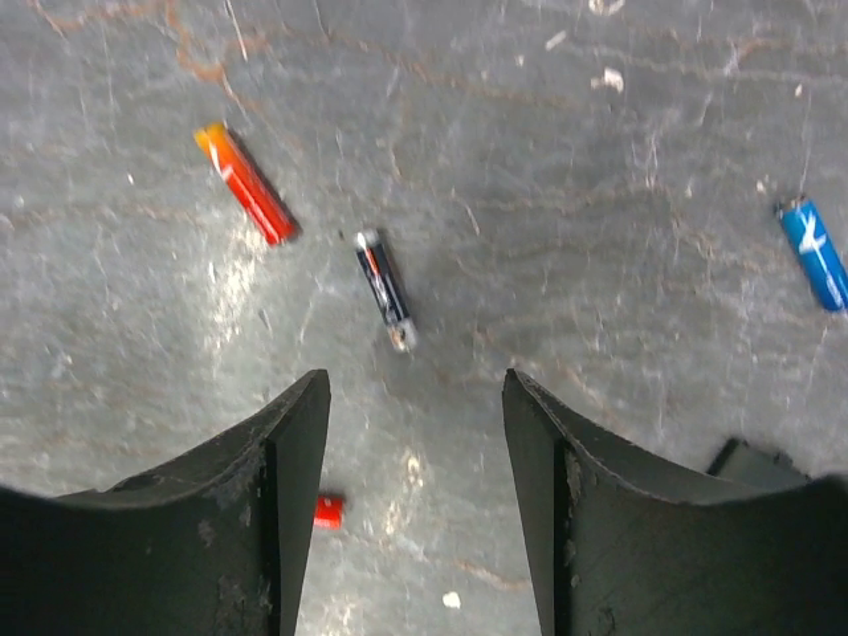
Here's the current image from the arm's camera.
Depth reading at the blue battery @ (x=799, y=217), in m? Roughly is fine. Roughly 0.17 metres
Current distance from fingertips to the red battery @ (x=216, y=142), in m? Roughly is fine. Roughly 0.10 metres
Left/right offset of the blue battery @ (x=799, y=217) with respect to the end effector, in m? Roughly is fine. Right: 0.13 metres
